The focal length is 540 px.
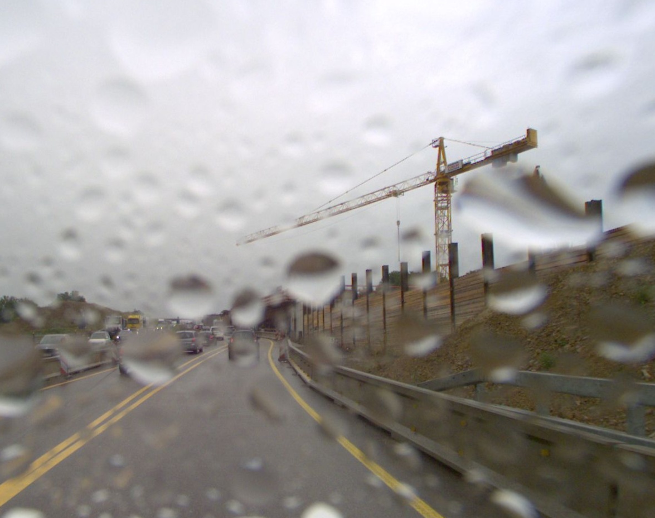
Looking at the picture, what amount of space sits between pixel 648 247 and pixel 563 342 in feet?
15.8

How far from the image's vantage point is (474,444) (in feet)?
19.9

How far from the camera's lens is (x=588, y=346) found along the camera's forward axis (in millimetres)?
12487

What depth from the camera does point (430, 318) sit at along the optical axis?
33909 mm

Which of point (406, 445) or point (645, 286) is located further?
point (645, 286)

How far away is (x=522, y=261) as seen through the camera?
1043 inches

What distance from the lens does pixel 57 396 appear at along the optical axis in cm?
1756

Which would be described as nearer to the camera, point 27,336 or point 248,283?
point 27,336

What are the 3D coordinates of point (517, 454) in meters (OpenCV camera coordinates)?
(1.63, 1.77, 5.30)

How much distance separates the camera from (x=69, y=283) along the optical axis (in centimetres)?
1836

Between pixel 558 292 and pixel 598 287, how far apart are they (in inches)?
57.4

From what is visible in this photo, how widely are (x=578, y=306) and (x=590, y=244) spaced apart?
899cm

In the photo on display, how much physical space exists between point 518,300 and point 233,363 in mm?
12933

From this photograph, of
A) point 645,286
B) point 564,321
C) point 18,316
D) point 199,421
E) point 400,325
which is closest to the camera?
point 199,421

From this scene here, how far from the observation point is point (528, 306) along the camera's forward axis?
1661 centimetres

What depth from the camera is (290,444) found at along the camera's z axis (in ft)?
24.1

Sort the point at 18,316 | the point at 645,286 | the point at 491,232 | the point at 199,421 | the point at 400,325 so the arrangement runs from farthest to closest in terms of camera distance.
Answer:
the point at 400,325 > the point at 491,232 > the point at 18,316 > the point at 645,286 > the point at 199,421

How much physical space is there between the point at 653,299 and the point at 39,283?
17.3 meters

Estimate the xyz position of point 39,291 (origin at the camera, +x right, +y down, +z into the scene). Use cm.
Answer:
(-1044, 103, 1786)

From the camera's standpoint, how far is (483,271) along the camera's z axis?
29.1m

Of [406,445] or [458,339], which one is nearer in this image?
[406,445]

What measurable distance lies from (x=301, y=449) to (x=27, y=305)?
14984 millimetres

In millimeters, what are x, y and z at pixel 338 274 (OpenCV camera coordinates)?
(176, 661, 22196)
